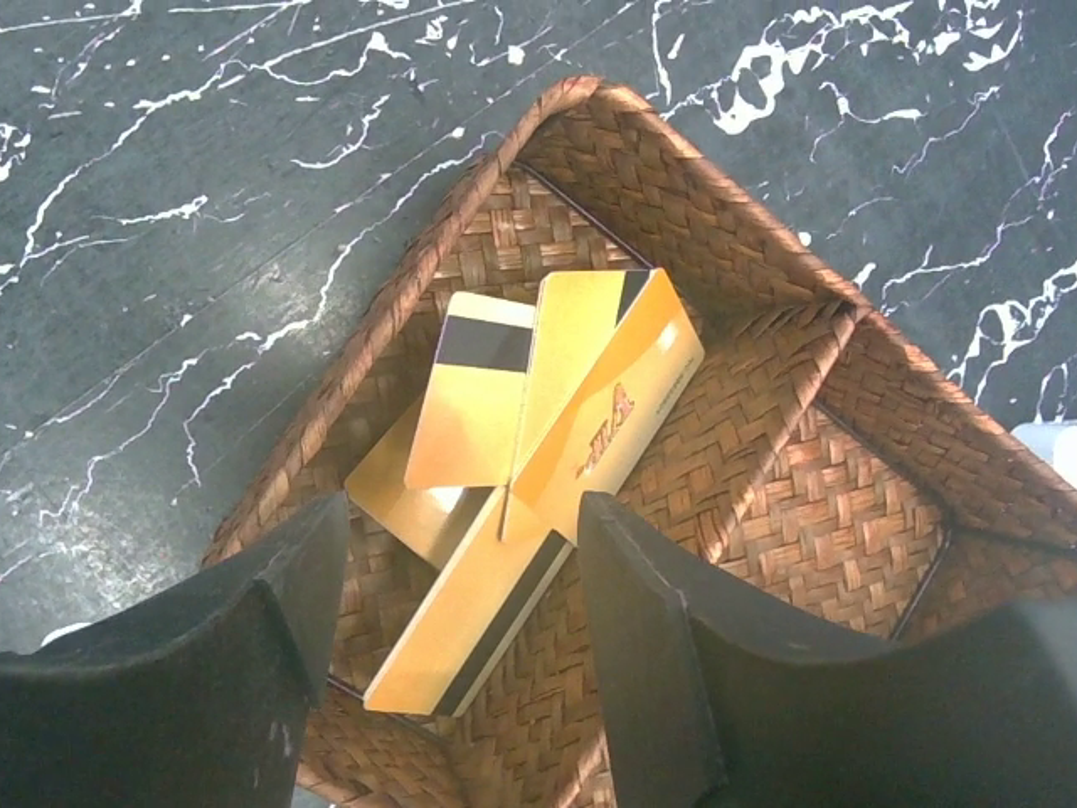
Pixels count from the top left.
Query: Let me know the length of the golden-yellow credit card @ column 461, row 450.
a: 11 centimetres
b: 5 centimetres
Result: b
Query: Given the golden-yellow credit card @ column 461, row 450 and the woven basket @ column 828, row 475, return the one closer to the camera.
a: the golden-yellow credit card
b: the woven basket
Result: a
